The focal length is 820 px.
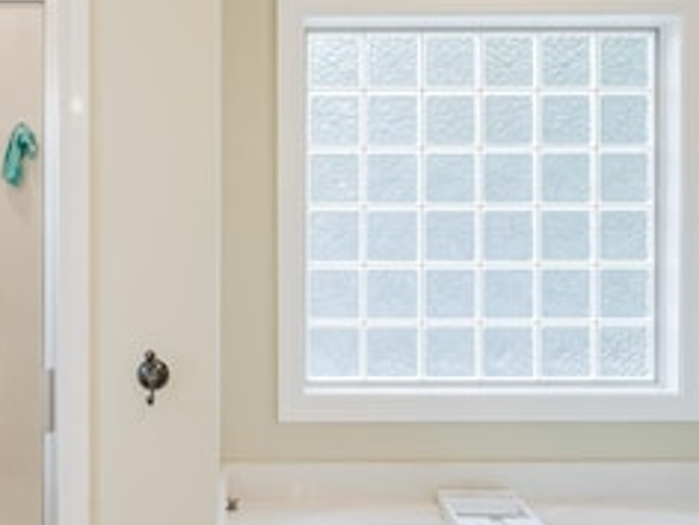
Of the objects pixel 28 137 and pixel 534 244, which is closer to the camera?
pixel 28 137

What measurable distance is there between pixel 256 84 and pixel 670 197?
134cm

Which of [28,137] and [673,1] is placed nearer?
[28,137]

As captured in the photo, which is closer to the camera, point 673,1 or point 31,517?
point 31,517

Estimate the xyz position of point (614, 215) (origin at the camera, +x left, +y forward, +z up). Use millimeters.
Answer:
(-831, 2721, 145)

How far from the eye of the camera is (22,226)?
1639mm

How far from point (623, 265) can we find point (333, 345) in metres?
0.96

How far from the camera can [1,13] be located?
1625 mm

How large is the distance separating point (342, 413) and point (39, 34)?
140 cm

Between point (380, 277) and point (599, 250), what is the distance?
2.32 ft

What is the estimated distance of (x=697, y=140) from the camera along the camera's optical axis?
2.63m

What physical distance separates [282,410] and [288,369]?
128mm

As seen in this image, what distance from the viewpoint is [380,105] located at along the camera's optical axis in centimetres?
266

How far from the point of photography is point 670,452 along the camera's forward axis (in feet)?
8.52

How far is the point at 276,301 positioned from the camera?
248 cm

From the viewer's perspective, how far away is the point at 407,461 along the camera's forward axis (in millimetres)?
2504

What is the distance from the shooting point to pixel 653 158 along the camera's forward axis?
272 centimetres

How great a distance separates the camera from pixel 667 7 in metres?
2.62

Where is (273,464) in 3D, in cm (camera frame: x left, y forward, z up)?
(24, 246, -62)

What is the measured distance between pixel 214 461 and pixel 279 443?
993 millimetres

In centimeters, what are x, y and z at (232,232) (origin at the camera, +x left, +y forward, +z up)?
(36, 246, 9)
